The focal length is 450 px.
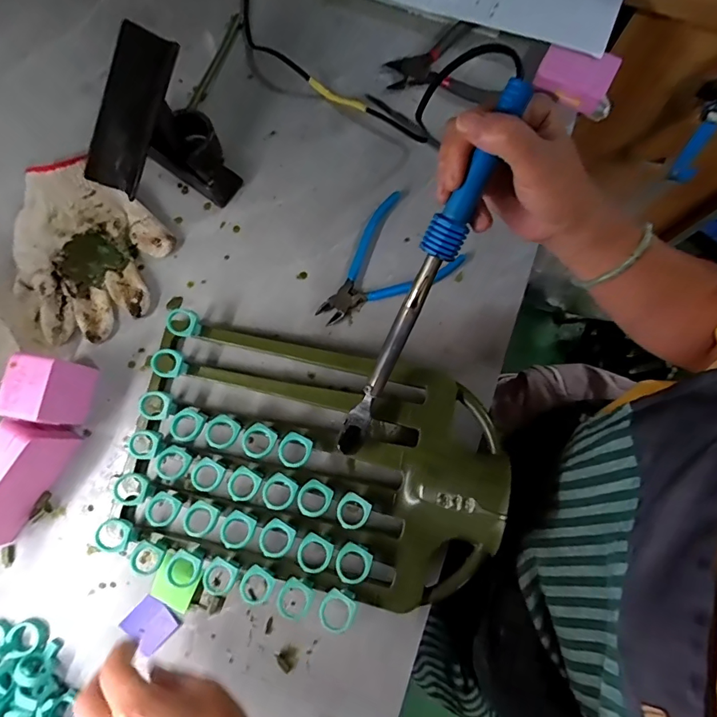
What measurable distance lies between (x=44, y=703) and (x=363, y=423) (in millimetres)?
347

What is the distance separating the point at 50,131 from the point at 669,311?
64.9 cm

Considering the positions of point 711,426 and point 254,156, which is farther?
point 254,156

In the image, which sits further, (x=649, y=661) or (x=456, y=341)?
(x=456, y=341)

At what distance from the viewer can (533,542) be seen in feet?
1.237

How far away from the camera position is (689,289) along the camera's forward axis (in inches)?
14.12

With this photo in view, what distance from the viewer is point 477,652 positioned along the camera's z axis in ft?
1.392

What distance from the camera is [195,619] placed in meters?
0.394

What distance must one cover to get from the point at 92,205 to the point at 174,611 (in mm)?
404

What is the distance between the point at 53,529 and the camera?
0.412 meters

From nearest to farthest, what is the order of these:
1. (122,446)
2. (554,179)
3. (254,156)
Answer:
1. (554,179)
2. (122,446)
3. (254,156)

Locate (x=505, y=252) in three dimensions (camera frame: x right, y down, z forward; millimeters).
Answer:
(148, -107, 453)

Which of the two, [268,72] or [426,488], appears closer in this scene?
[426,488]

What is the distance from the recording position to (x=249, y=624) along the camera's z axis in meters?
0.393

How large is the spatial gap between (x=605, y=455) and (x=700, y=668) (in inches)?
5.73

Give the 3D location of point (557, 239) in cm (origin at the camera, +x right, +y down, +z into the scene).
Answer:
(14.8, -8.9, 33.5)

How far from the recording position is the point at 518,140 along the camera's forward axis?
10.23 inches

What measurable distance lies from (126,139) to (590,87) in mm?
461

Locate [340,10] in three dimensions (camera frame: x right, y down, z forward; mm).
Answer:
(-21, -412, 531)

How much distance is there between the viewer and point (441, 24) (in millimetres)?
517

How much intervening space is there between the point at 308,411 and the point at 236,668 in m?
0.226

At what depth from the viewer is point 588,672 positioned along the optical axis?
0.323 metres

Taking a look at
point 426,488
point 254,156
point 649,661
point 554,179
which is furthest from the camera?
point 254,156
